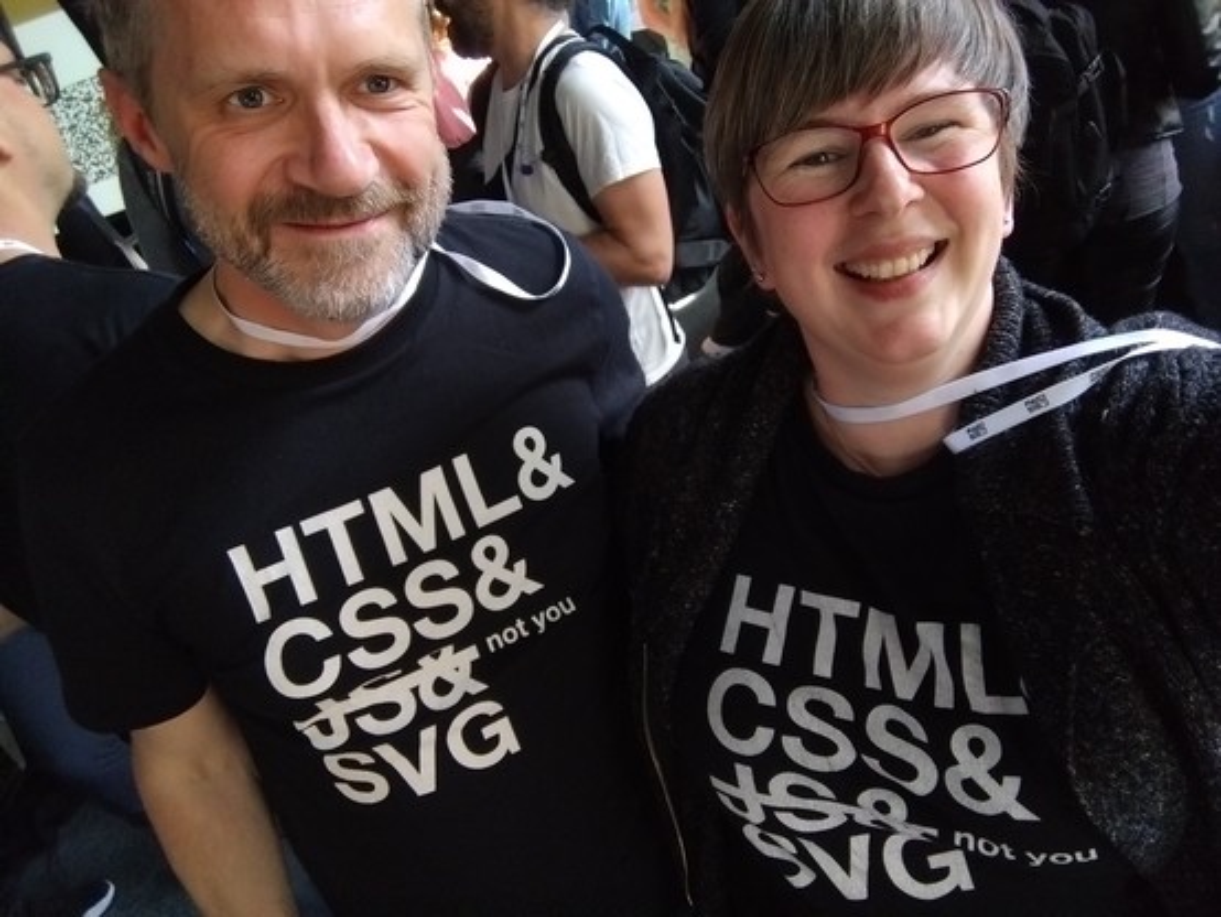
**Question:** Determine the distance from the black backpack near (671, 137) to the backpack strap near (556, 124).
**Answer:** Roughly 0.26 metres.

**Question:** What is the distance between pixel (847, 561) and pixel (948, 574), measured point to point?
**Answer:** approx 0.09 metres

**Question:** camera-to-pixel (527, 98) minus camera-to-pixel (948, 574)?
**Answer:** 0.90 metres farther.

**Question:** Identify whichever of pixel (847, 561) and the backpack strap near (556, 124) lies farther from the camera.
**Answer:** The backpack strap near (556, 124) lies farther out.

